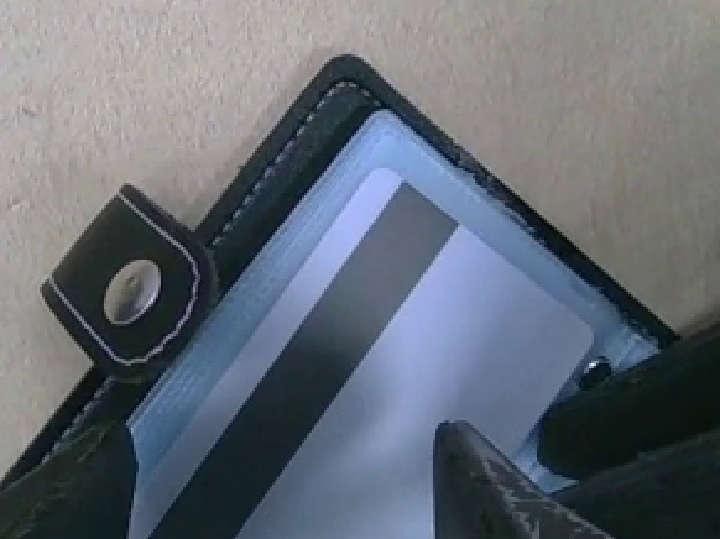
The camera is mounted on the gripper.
**Question:** What depth does the camera see the surface at (87, 300) at (cm)?
**Answer:** 13.9 centimeters

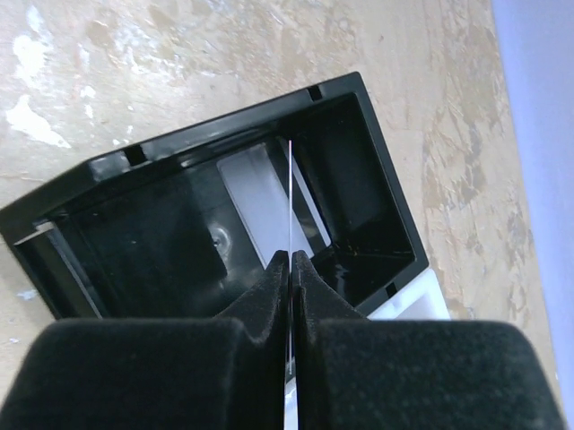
**Question:** What depth does the camera see the surface at (106, 211) at (cm)?
**Answer:** 19.2 centimeters

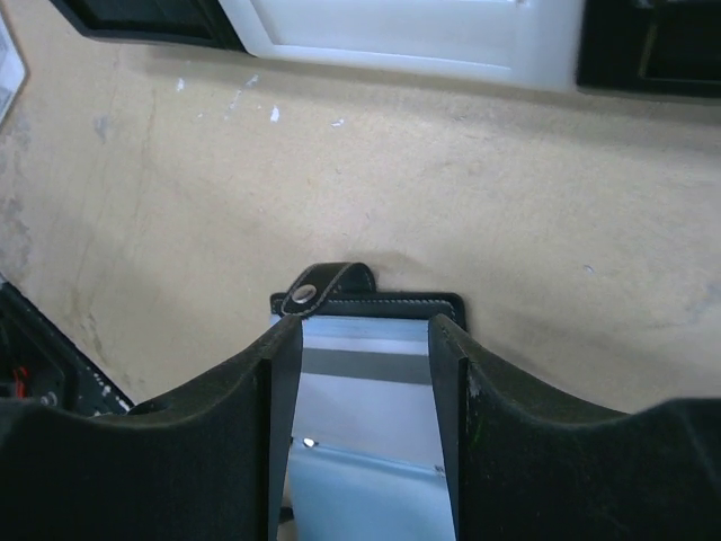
**Question:** What depth does the camera see the surface at (297, 227) at (cm)?
**Answer:** 21.4 centimeters

